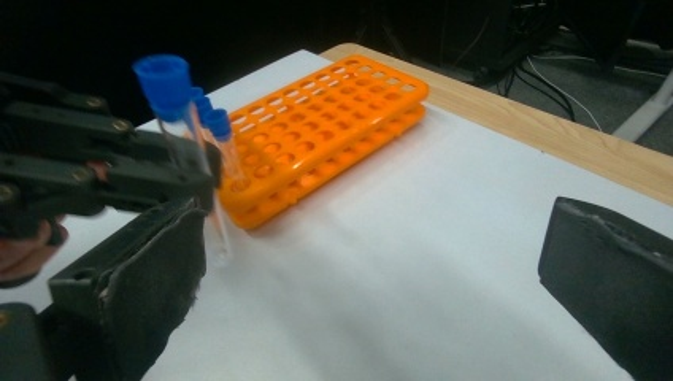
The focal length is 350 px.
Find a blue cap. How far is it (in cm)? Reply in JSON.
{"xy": [162, 69], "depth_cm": 11.7}
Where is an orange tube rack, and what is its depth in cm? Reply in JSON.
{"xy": [307, 130], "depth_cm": 32.8}
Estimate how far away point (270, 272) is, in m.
0.28
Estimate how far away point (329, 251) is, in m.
0.29
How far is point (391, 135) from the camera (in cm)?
35.9
